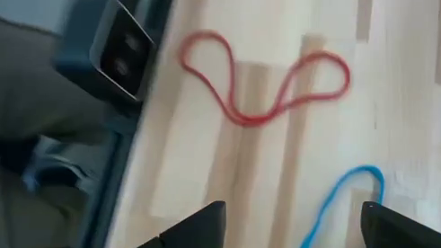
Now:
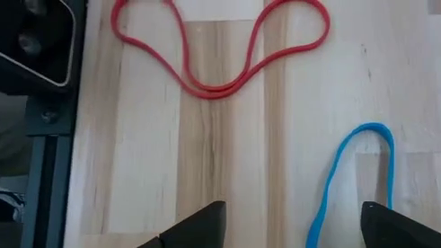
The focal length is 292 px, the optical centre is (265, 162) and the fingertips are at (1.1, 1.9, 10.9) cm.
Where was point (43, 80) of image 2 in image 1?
[124, 94]
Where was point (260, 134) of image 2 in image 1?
[279, 159]
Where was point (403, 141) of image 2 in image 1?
[394, 185]
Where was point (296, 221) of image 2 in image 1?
[294, 235]
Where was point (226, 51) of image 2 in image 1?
[263, 89]
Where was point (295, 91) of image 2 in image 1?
[313, 129]
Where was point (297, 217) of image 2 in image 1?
[296, 232]
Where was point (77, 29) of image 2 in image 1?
[152, 55]
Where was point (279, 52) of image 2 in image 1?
[305, 97]
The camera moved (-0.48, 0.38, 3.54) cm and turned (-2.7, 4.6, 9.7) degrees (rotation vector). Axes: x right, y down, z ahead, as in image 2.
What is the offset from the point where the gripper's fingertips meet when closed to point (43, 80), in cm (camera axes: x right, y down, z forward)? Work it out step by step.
Match in image 1: (124, 94)
Lens distortion: small
With the camera's turn undone = (124, 94) rotated by (2.7, -4.6, -9.7) degrees = (81, 104)
Shift in x = 81 − 43 = 38 px
Pixels from centre = 81 − 265 = -184 px
Depth = (focal length × move right − pixels from centre × move ahead) ÷ shift = (292 × (-0.48) − (-184) × 3.54) ÷ 38 = (-140.16 − (-651.36)) ÷ 38 = 511.2 ÷ 38 = 13.5 cm
Right of the camera = (x − centre x) × depth ÷ focal length = (43 − 265) × 13.5 ÷ 292 = -10.3 cm
Down from the camera = (y − centre y) × depth ÷ focal length = (80 − 162) × 13.5 ÷ 292 = -3.8 cm
Offset = (right, down, depth) − fingertips = (-10.3, -3.8, 13.5) − (1.1, 1.9, 10.9) = (-11.4, -5.7, 2.6) cm
Between the fingers? no
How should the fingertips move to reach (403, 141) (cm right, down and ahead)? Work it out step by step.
Match in image 1: (394, 185)
Lens distortion: small
With the camera's turn undone = (394, 185) rotated by (2.7, -4.6, -9.7) degrees = (368, 151)
Shift in x = 368 − 403 = -35 px
Pixels from centre = 368 − 265 = 103 px
Depth = (focal length × move right − pixels from centre × move ahead) ÷ shift = (292 × (-0.48) − 103 × 3.54) ÷ (-35) = (-140.16 − 364.62) ÷ (-35) = -504.78 ÷ (-35) = 14.4 cm
Right of the camera = (x − centre x) × depth ÷ focal length = (403 − 265) × 14.4 ÷ 292 = 6.8 cm
Down from the camera = (y − centre y) × depth ÷ focal length = (141 − 162) × 14.4 ÷ 292 = -1.0 cm
Offset = (right, down, depth) − fingertips = (6.8, -1.0, 14.4) − (1.1, 1.9, 10.9) = (5.7, -2.9, 3.5) cm
Between the fingers? no
